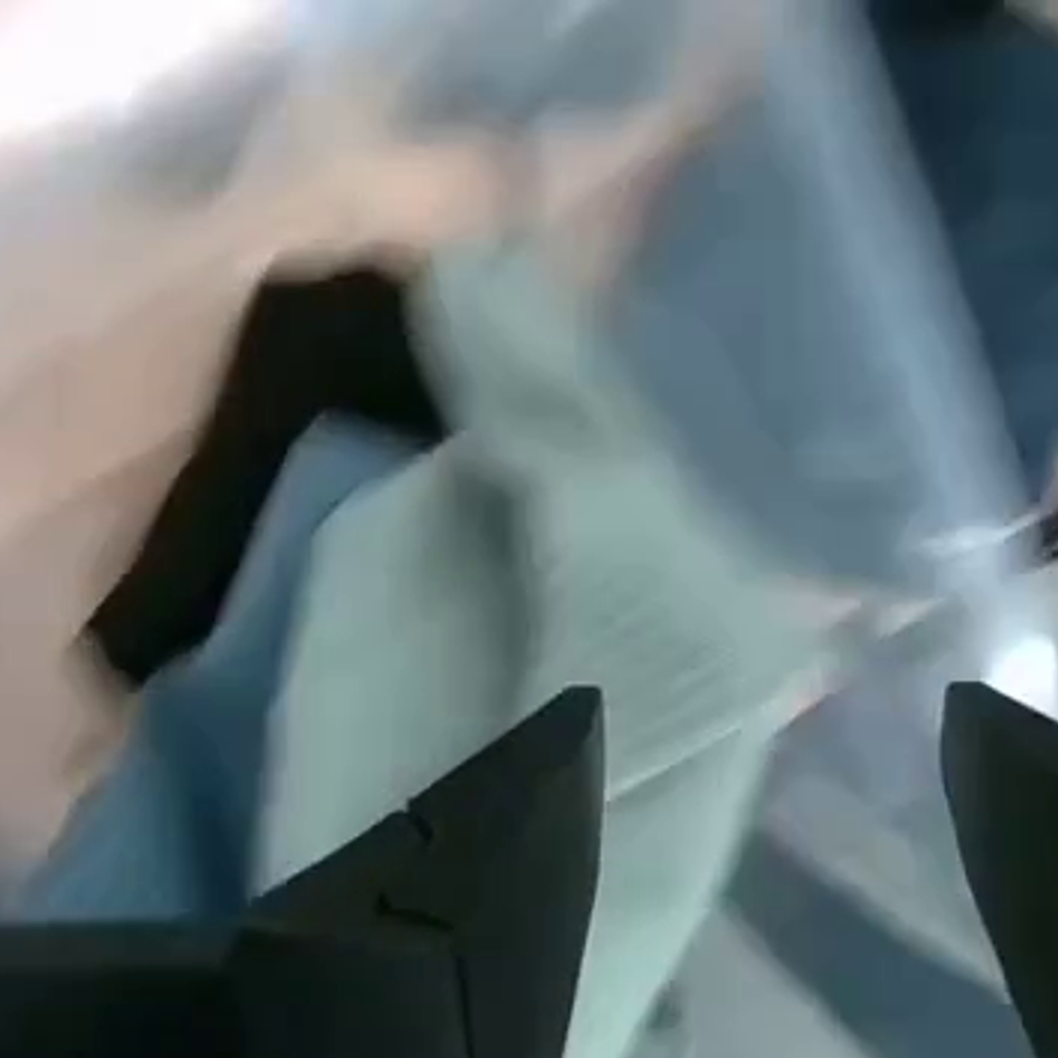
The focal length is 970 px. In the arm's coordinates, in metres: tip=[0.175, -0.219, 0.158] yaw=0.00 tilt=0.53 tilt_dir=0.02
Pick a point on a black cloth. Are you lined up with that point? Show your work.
Black cloth: at (321, 357)
Where the gripper would land: (392, 438)
Offset right in the picture ≈ -0.013 m
Offset up in the picture ≈ 0.021 m
Picture right, in the arm's axes = (cos(yaw), sin(yaw)) = (cos(0.00), sin(0.00)) = (1.000, 0.000)
Picture up, in the arm's axes = (-sin(yaw), cos(yaw)) = (0.000, 1.000)
Move = offset right × picture right + offset up × picture up = -0.013 × (1.000, 0.000) + 0.021 × (0.000, 1.000) = (-0.013, 0.021) m
Goal = tip + move = (0.175, -0.219) + (-0.013, 0.021) = (0.162, -0.198) m
Distance to move = √((-0.013)² + 0.021²) = 0.025 m
Lined up (within 0.02 m)? 0.025 ≥ 0.02, so no
